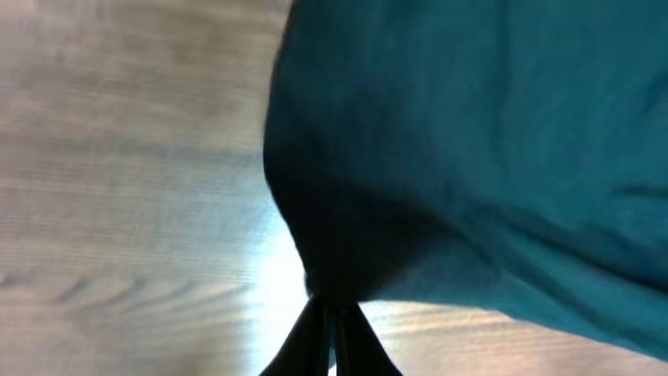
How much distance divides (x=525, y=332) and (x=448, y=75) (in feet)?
0.72

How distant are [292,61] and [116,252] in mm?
147

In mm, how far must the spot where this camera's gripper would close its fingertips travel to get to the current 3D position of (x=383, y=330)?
173

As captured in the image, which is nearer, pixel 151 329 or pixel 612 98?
pixel 612 98

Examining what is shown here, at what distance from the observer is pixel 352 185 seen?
7.45 inches

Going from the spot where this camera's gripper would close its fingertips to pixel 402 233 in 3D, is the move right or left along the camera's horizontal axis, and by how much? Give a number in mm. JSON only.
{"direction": "right", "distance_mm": 41}

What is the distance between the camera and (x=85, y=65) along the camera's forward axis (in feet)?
0.47

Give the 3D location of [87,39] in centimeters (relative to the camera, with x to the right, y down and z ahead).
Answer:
(-10.2, -6.2, 13.8)

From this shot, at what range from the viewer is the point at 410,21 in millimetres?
148

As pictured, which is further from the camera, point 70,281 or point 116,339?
point 116,339

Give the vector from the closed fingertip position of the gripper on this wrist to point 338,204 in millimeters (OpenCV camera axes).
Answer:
(3, -25, 96)

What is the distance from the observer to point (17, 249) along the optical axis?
18.5cm

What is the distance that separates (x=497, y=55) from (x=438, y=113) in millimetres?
37

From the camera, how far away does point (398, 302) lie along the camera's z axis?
9.23 inches

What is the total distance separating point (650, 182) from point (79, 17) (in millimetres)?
306

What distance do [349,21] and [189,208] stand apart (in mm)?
124

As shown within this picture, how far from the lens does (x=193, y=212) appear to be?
184mm

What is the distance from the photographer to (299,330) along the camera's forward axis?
0.228 feet

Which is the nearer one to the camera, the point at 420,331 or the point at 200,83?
the point at 200,83

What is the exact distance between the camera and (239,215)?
0.616 ft

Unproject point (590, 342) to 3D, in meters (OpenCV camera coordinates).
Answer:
(0.214, 0.129, 0.282)

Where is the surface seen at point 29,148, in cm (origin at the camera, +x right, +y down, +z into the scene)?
(-14.4, -1.9, 15.8)

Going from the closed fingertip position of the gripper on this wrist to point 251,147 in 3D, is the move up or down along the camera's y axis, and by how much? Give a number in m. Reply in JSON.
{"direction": "up", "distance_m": 0.054}

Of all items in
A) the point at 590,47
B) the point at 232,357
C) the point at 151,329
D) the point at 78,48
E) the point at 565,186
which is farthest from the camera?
the point at 232,357

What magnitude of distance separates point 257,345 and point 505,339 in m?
0.19

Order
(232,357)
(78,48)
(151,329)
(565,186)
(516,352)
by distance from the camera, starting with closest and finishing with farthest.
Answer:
1. (78,48)
2. (565,186)
3. (151,329)
4. (232,357)
5. (516,352)

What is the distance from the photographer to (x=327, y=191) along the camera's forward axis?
188 millimetres
